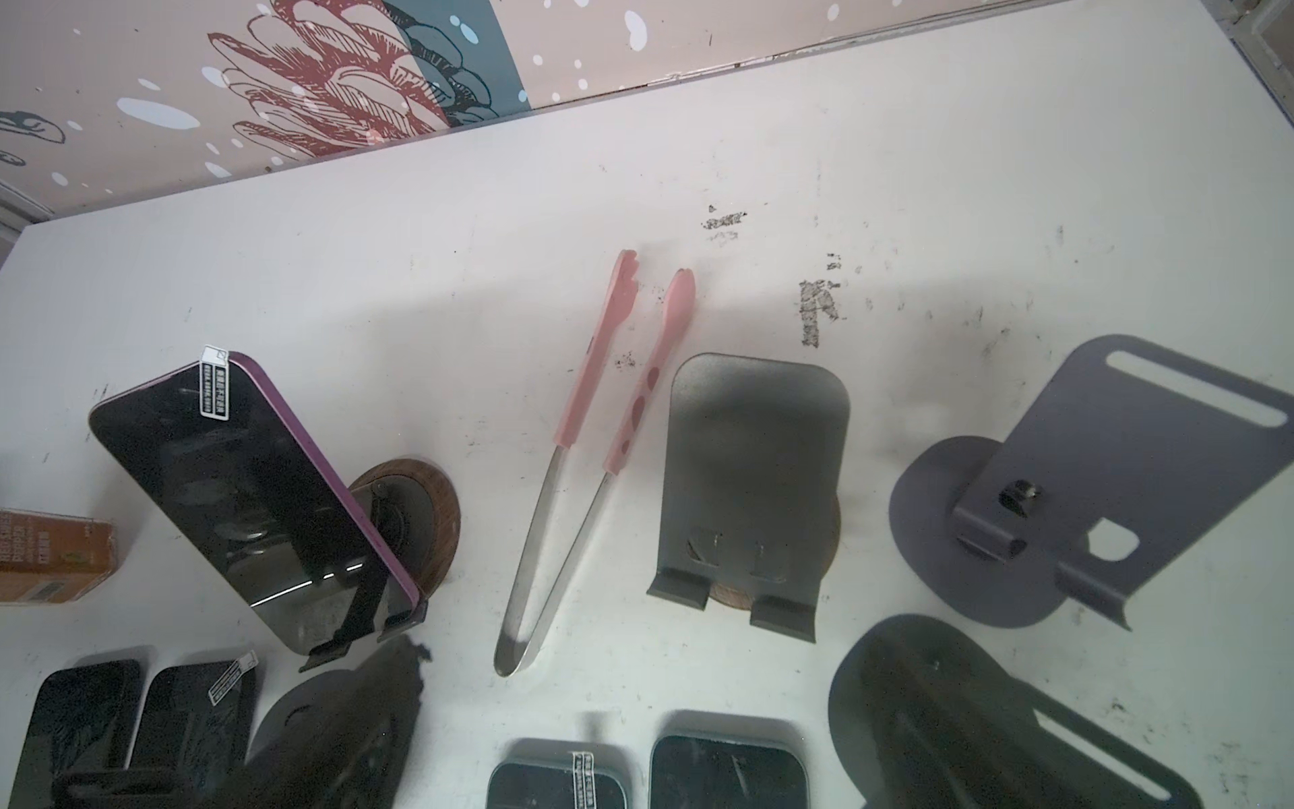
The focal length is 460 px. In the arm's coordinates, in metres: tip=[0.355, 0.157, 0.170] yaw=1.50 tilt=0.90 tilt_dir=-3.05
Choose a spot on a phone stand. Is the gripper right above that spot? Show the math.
Phone stand: at (1121, 450)
Going straight down, the gripper lands at: (700, 631)
Gap right in the image ≈ 0.148 m
Gap up in the image ≈ 0.053 m
Image right, in the arm's axes = (cos(yaw), sin(yaw)) = (cos(1.50), sin(1.50)) = (0.071, 0.997)
Image up, in the arm's axes = (-sin(yaw), cos(yaw)) = (-0.997, 0.071)
Move = gap right × image right + gap up × image up = 0.148 × (0.071, 0.997) + 0.053 × (-0.997, 0.071) = (-0.042, 0.151) m
Goal = tip + move = (0.355, 0.157) + (-0.042, 0.151) = (0.313, 0.308) m
Length of the move = √((-0.042)² + 0.151²) = 0.157 m
Lined up (within 0.02 m)? 0.157 ≥ 0.02, so no
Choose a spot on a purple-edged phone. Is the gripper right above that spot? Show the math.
Purple-edged phone: at (240, 478)
Going straight down, the gripper lands at: (700, 631)
Gap right in the image ≈ -0.193 m
Gap up in the image ≈ 0.061 m
Image right, in the arm's axes = (cos(yaw), sin(yaw)) = (cos(1.50), sin(1.50)) = (0.071, 0.997)
Image up, in the arm's axes = (-sin(yaw), cos(yaw)) = (-0.997, 0.071)
Move = gap right × image right + gap up × image up = -0.193 × (0.071, 0.997) + 0.061 × (-0.997, 0.071) = (-0.075, -0.188) m
Goal = tip + move = (0.355, 0.157) + (-0.075, -0.188) = (0.280, -0.031) m
Length of the move = √((-0.075)² + (-0.188)²) = 0.202 m
Lined up (within 0.02 m)? 0.202 ≥ 0.02, so no
